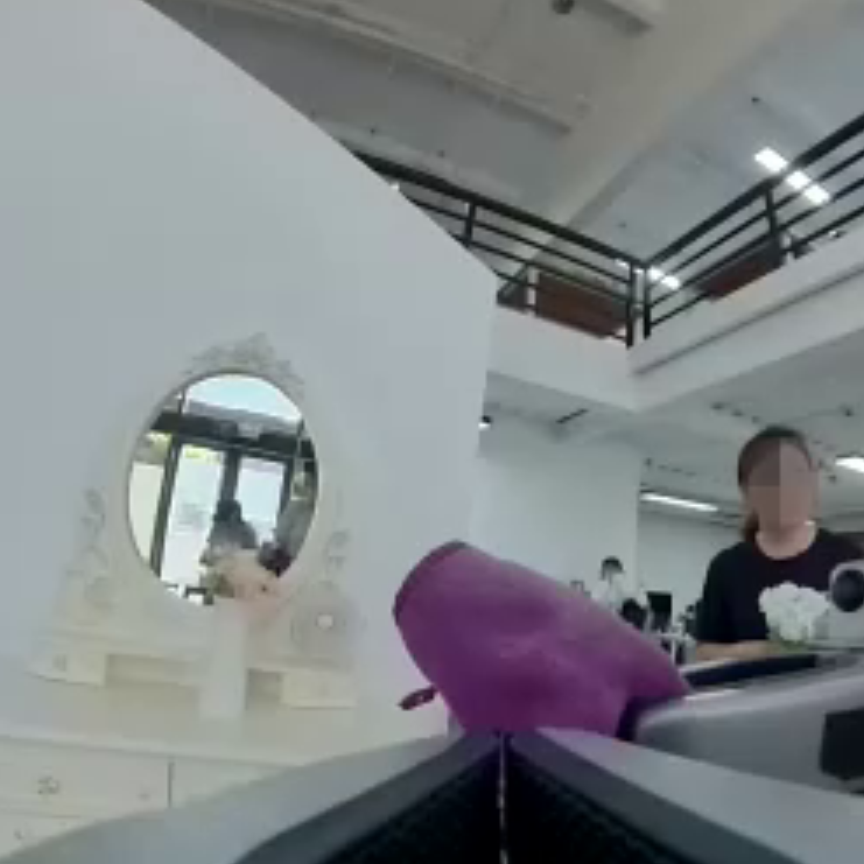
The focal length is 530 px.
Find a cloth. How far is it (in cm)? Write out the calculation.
Location: (533, 638)
Endpoints: (394, 607), (646, 712)
Apparent size = sqrt((646 - 394)^2 + (712 - 607)^2) = 273 px
Real size ≈ 7.6 cm
Distance from the camera = focal length * real size / apparent size = 530 * 7.6 / 273 = 14.8 cm
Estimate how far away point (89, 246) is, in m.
1.058
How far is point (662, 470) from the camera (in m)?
5.128
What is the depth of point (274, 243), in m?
1.262
